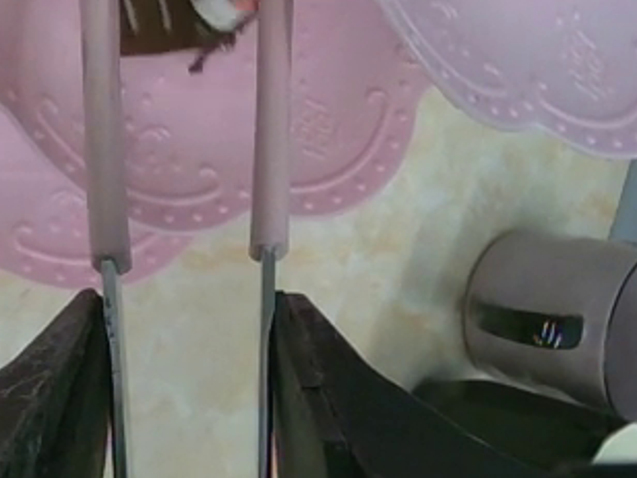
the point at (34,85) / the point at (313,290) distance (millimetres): 243
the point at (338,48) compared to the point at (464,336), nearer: point at (338,48)
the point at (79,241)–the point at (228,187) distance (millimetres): 119
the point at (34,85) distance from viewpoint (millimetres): 191
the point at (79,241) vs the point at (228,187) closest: point at (228,187)
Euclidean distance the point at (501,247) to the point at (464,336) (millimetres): 52
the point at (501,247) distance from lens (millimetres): 494
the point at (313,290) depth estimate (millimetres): 420
